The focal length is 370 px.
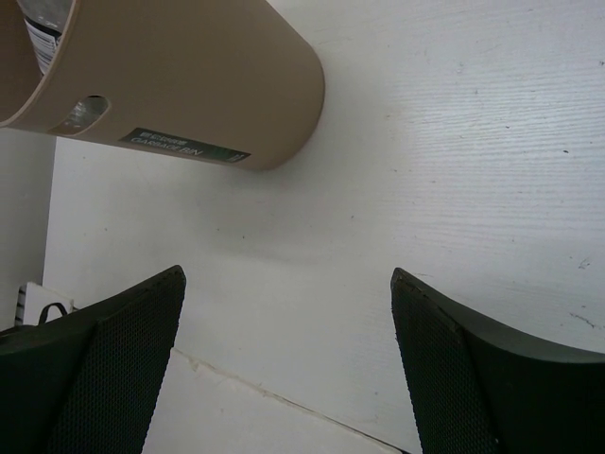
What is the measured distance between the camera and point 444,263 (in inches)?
12.27

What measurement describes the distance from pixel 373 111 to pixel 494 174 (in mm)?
126

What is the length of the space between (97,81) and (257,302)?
0.913 ft

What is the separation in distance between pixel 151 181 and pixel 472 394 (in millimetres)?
552

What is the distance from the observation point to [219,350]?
0.456 meters

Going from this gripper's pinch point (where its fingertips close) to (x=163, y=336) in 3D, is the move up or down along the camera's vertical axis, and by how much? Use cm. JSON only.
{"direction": "down", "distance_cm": 1.9}

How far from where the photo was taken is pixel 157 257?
0.534 meters

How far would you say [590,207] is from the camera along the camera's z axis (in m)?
0.258

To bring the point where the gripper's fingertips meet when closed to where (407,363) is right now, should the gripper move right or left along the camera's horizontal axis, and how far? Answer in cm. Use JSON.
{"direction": "right", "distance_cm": 4.1}

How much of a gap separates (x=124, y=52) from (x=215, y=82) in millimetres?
72

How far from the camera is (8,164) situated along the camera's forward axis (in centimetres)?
74.6

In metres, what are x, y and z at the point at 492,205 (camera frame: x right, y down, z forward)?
(0.151, -0.021, 0.294)

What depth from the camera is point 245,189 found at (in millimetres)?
443

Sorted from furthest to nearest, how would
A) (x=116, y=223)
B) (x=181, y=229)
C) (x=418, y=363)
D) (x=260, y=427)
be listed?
(x=116, y=223) → (x=181, y=229) → (x=260, y=427) → (x=418, y=363)

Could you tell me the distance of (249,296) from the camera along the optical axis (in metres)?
0.433

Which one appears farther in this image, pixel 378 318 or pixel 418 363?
pixel 378 318

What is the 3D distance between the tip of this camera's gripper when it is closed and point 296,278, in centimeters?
24.9

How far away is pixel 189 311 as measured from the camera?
1.604ft

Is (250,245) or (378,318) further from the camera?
(250,245)

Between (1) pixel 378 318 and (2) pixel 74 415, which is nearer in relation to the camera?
(2) pixel 74 415

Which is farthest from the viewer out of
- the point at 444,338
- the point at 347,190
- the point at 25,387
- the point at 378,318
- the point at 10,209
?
the point at 10,209

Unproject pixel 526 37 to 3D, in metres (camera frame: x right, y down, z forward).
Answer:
(0.174, -0.152, 0.286)

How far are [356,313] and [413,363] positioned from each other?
0.240 metres

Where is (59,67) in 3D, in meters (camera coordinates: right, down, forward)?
(-0.129, -0.088, 0.194)

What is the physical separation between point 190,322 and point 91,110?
327mm

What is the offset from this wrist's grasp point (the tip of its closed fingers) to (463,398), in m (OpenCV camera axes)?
(0.042, 0.020, -0.069)

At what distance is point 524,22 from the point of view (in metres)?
0.287
